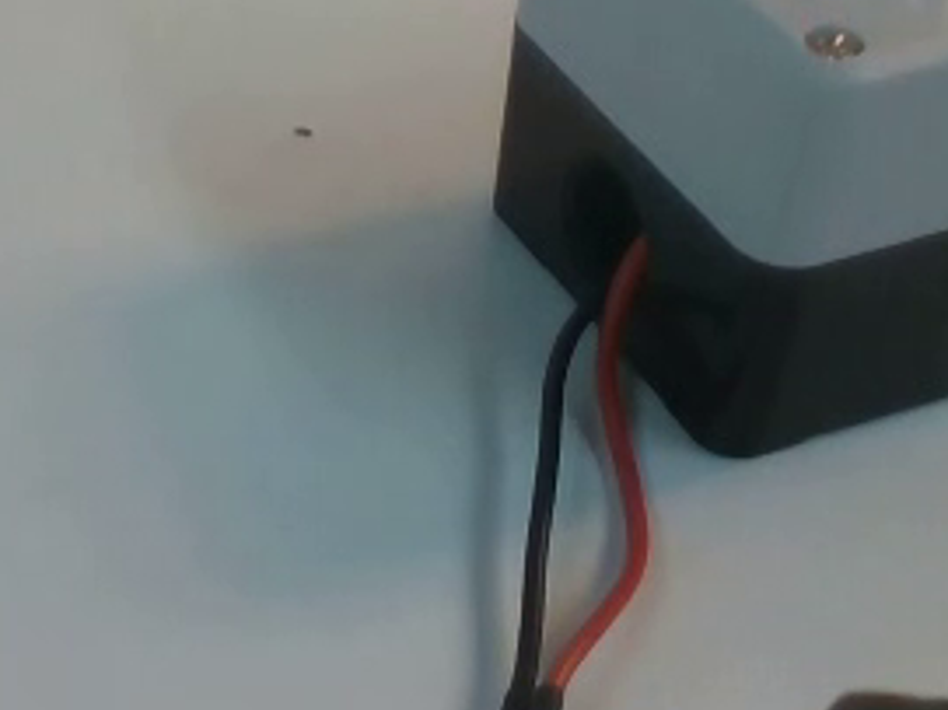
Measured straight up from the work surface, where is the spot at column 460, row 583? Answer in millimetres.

Its height is 0 millimeters.

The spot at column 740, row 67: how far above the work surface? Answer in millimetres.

It's 60 millimeters up.

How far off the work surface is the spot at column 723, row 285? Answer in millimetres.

It's 28 millimeters up.

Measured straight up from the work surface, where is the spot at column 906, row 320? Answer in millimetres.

Its height is 21 millimeters.

